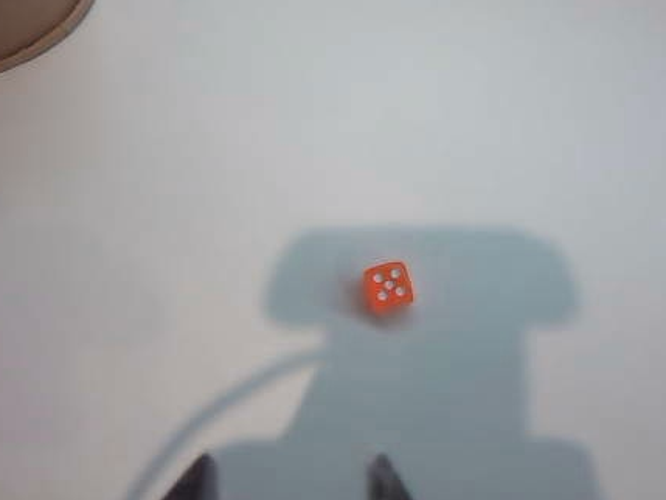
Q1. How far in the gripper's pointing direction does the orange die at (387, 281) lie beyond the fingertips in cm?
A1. It's 8.7cm.

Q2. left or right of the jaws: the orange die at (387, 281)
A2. The answer is right.

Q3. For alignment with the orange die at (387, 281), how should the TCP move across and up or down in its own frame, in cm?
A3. It's 1.5cm right and 4.2cm down.

